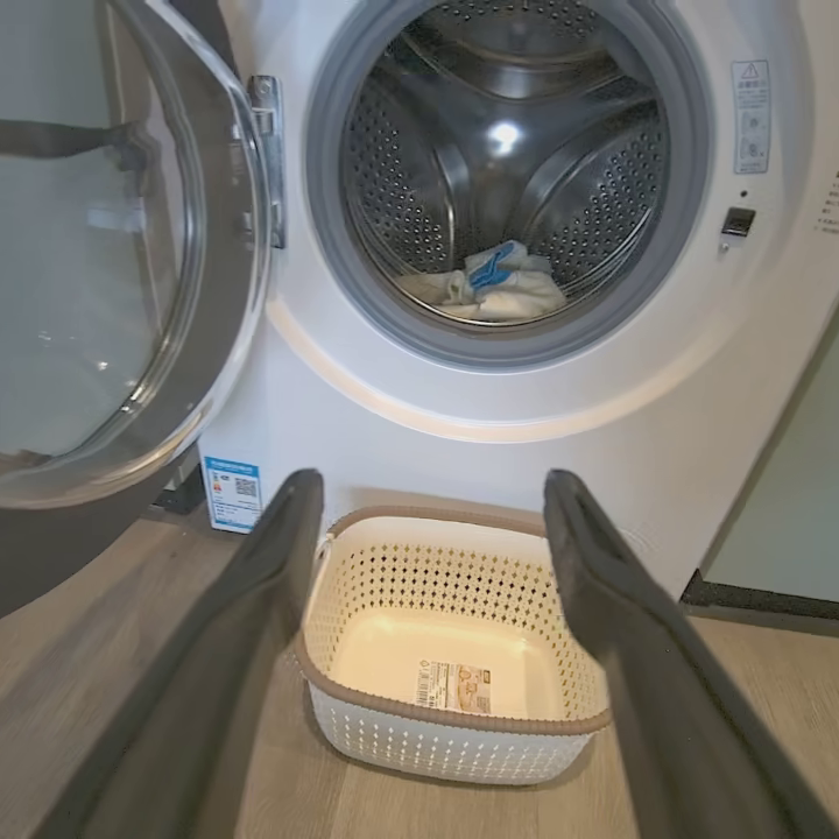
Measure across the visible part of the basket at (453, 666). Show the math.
Actual size ≈ 24.8 cm
Endpoints: (439, 777), (473, 518)
Size in the image = √((473 - 439)² + (777 - 518)²) = 261 px
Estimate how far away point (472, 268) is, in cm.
72.5
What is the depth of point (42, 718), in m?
0.559
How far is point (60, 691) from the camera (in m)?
0.584
